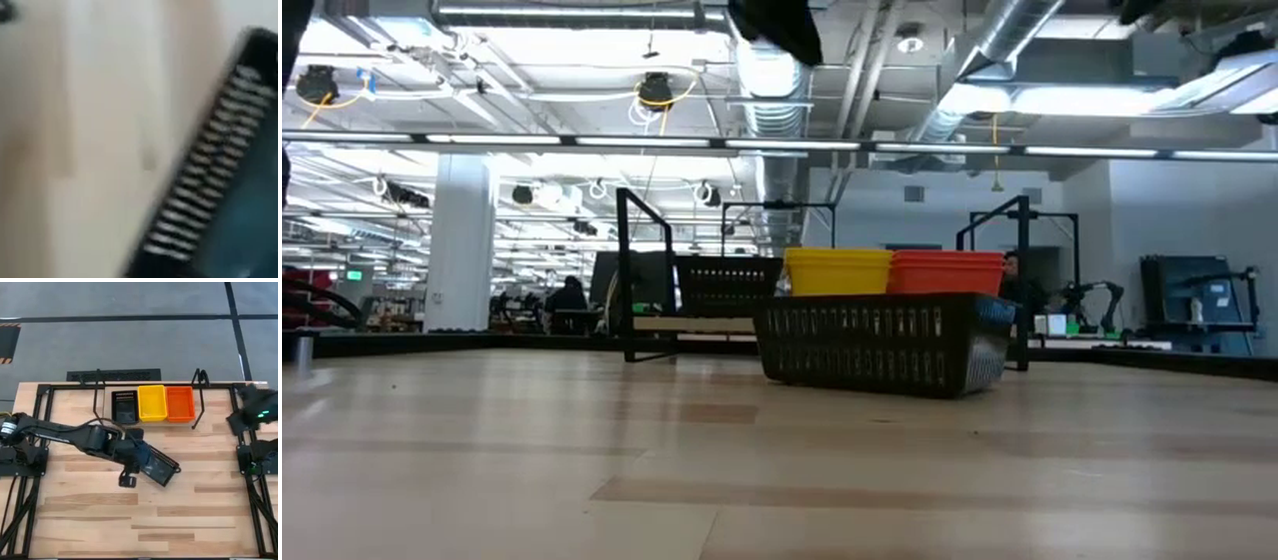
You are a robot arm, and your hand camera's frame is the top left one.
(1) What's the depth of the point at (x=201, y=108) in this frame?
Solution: 13.9 in.
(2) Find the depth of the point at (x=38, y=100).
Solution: 16.0 in.
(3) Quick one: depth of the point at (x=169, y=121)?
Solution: 14.2 in.
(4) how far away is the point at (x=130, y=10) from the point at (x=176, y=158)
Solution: 4.5 in.
